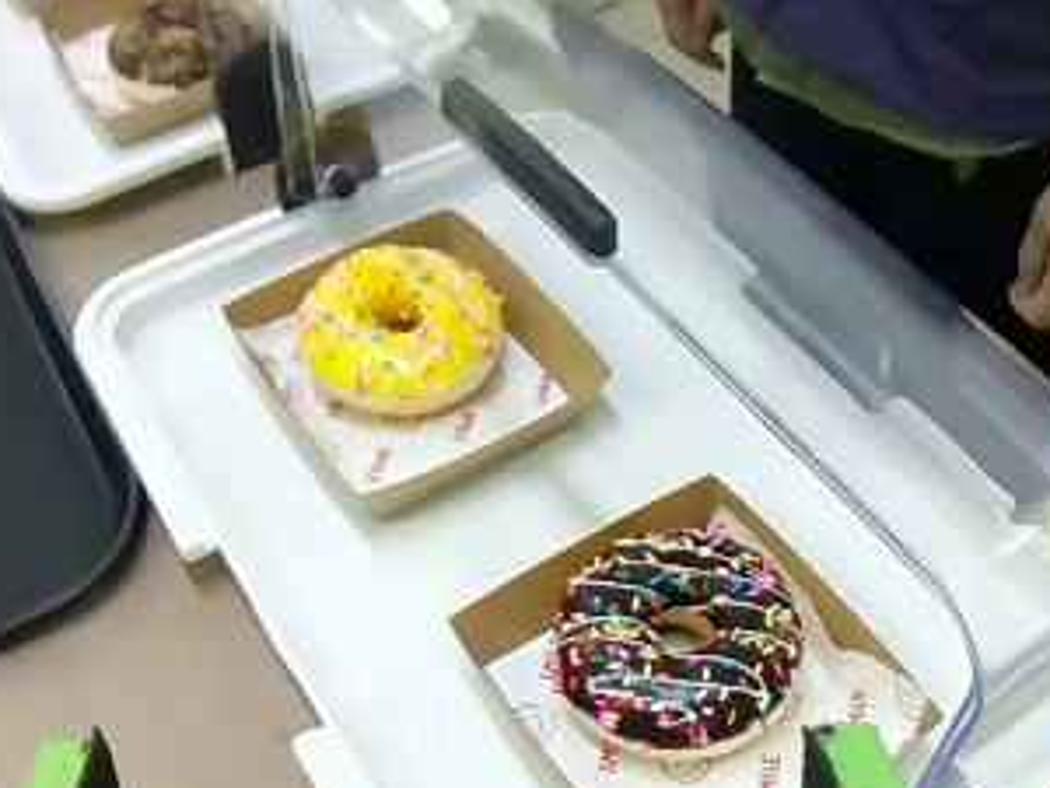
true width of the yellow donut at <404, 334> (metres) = 0.091
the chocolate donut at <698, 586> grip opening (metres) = 0.095
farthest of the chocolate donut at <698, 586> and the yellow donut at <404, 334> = yellow donut
